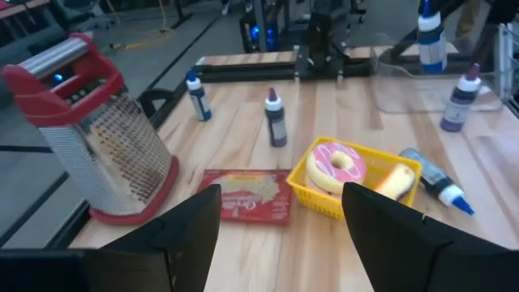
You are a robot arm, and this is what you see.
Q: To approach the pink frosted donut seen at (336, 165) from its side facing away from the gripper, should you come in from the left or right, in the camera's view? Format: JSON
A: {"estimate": "right"}
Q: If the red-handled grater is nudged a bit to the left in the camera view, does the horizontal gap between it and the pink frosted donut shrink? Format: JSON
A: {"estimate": "no"}
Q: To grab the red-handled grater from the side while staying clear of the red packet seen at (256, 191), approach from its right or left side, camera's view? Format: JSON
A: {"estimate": "left"}
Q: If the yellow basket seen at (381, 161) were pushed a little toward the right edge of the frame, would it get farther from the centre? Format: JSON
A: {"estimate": "yes"}
